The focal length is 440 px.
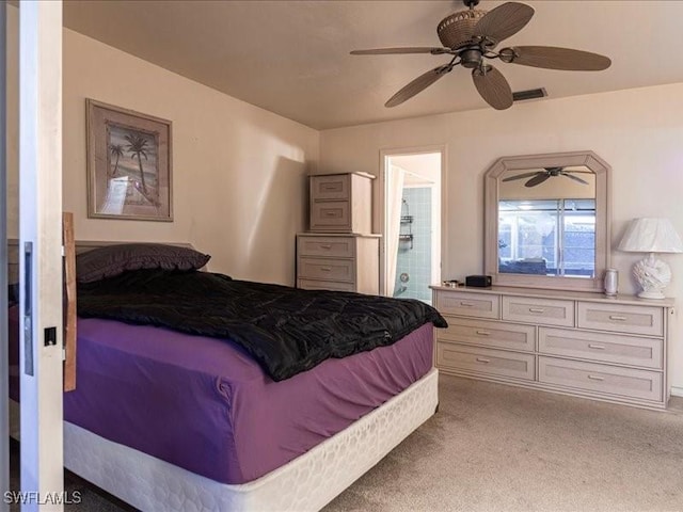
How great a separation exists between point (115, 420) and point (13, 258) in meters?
0.85

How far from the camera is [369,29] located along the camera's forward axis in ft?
8.53

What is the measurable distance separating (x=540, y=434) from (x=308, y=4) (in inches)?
110

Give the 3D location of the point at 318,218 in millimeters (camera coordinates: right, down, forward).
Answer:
(-241, -398, 4637)

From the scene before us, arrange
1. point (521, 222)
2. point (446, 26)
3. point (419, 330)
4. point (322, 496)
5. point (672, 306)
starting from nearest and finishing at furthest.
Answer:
1. point (322, 496)
2. point (446, 26)
3. point (419, 330)
4. point (672, 306)
5. point (521, 222)

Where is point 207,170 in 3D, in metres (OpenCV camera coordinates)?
(-1.12, -0.72, 3.71)

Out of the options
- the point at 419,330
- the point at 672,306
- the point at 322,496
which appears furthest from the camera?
the point at 672,306

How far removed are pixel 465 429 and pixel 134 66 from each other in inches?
129

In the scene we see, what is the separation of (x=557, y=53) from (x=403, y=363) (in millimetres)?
1695

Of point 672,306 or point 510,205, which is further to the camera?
point 510,205

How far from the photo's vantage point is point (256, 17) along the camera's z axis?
2.49 meters

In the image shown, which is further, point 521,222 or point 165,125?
point 521,222

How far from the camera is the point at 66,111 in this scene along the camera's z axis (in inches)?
108

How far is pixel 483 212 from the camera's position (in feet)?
13.6

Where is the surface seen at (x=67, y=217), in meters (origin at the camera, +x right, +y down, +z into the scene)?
(-0.64, -0.09, 1.04)

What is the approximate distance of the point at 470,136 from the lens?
13.9ft

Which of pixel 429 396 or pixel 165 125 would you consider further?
pixel 165 125

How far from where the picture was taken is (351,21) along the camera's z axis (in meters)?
2.52

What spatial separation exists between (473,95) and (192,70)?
229 cm

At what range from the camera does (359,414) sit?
77.5 inches

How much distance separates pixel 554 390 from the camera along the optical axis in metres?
3.43

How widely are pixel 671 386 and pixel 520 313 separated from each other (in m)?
1.25

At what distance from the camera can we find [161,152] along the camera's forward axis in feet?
10.8
